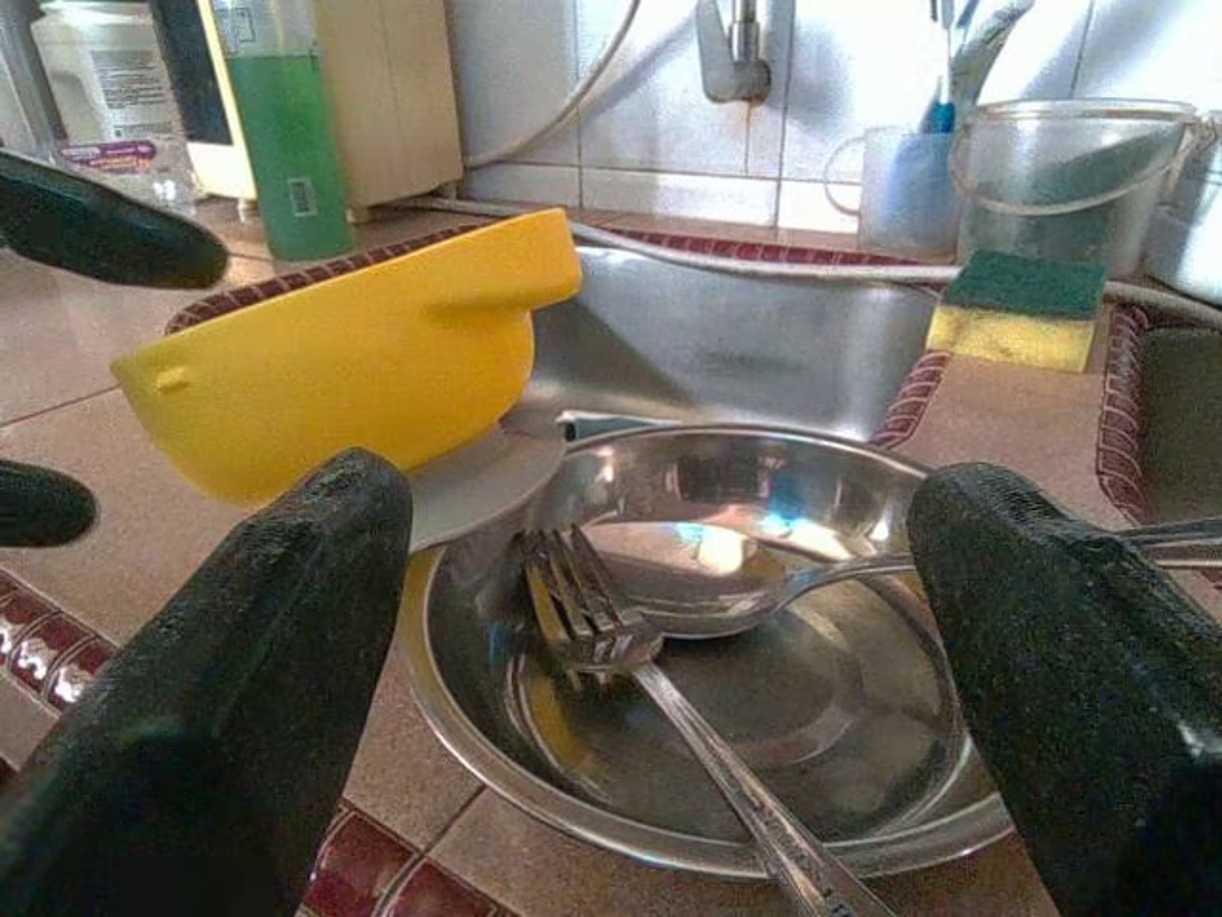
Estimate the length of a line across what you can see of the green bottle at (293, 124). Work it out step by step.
Actual span ≈ 5.6 cm
Endpoints: (245, 133), (330, 118)
Apparent span = sqrt((330 - 245)^2 + (133 - 118)^2) = 86 px
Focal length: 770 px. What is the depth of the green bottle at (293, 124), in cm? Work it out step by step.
Distance = focal length * actual span / apparent span = 770 * 5.6 / 86 = 50.1 cm
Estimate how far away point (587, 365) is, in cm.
64.7
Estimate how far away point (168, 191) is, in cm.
70.2
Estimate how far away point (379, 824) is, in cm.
15.0
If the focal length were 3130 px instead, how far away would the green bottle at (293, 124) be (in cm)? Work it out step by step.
Distance = focal length * actual span / apparent span = 3130 * 5.6 / 86 = 203.8 cm
